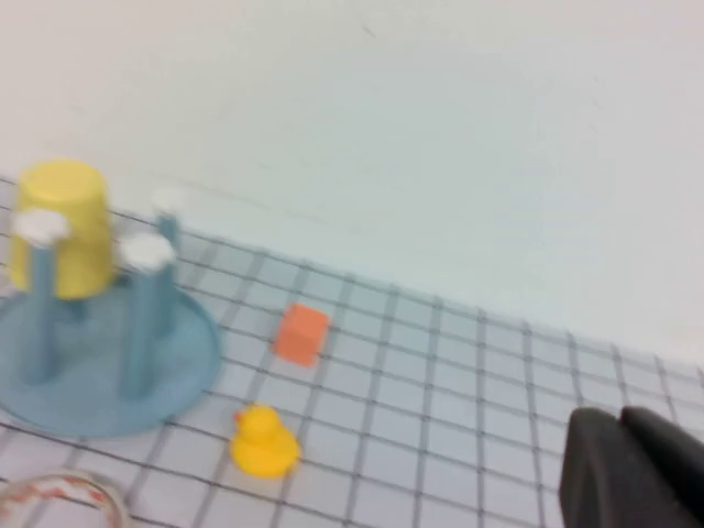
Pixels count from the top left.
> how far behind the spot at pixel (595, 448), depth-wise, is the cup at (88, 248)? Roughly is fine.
around 38 cm
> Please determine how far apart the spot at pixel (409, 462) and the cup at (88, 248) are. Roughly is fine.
around 29 cm
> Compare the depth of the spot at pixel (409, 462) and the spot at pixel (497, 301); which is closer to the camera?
the spot at pixel (409, 462)
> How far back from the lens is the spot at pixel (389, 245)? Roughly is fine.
around 66 cm
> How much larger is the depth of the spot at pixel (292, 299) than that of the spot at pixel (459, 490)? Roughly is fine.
around 13 cm
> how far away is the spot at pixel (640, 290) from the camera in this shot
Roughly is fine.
around 65 cm
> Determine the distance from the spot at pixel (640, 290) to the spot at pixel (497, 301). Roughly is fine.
around 13 cm
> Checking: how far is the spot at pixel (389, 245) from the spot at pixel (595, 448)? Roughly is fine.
around 57 cm
